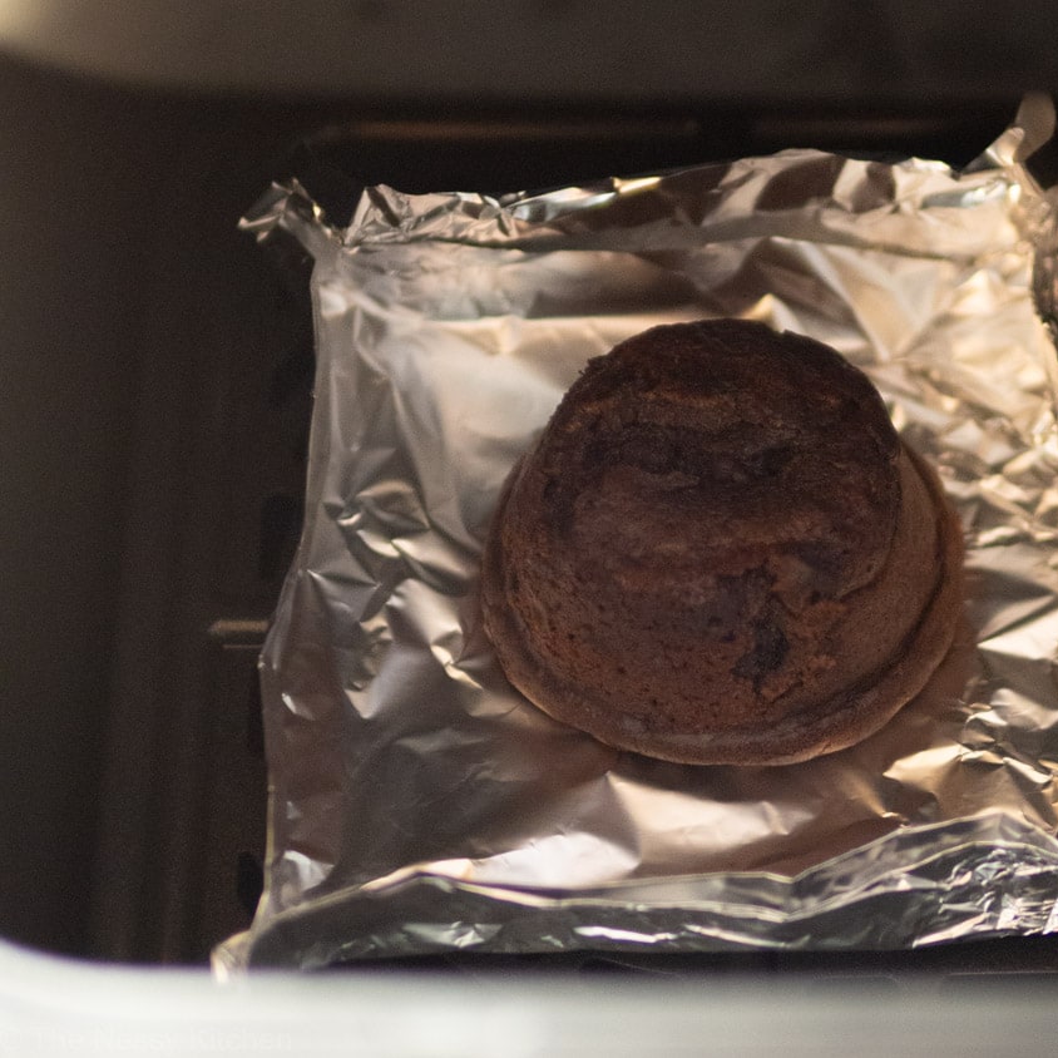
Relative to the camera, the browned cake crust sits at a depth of 30.8 centimetres.
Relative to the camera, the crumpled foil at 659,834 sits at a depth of 32.7 centimetres.
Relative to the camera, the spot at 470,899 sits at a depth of 31.4 centimetres.
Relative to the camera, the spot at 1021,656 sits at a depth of 34.2 centimetres.
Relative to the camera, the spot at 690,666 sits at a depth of 31.9 centimetres.
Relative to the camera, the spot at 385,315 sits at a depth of 36.7 centimetres.
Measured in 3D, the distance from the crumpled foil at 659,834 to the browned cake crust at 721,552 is 5.2 centimetres.
